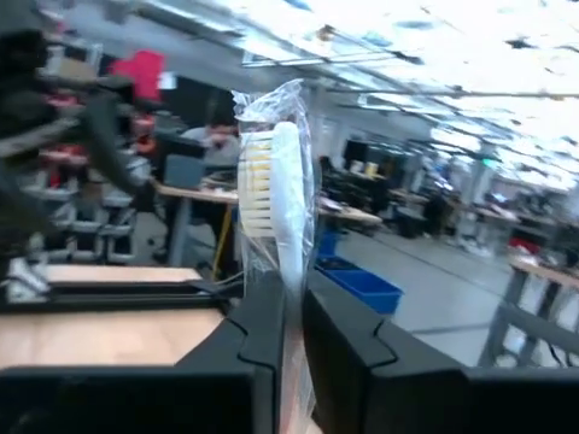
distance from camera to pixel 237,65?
It's 513 centimetres away.
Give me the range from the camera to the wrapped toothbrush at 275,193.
Estimated at 11 centimetres.
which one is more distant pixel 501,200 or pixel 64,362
That's pixel 501,200.
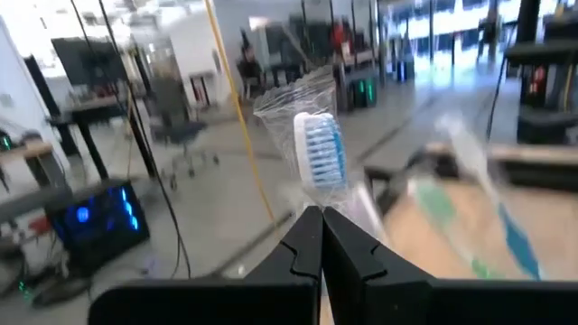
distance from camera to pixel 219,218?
It's 226 centimetres away.
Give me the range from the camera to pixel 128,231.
Estimated at 206 centimetres.
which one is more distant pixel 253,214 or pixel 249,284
That's pixel 253,214.
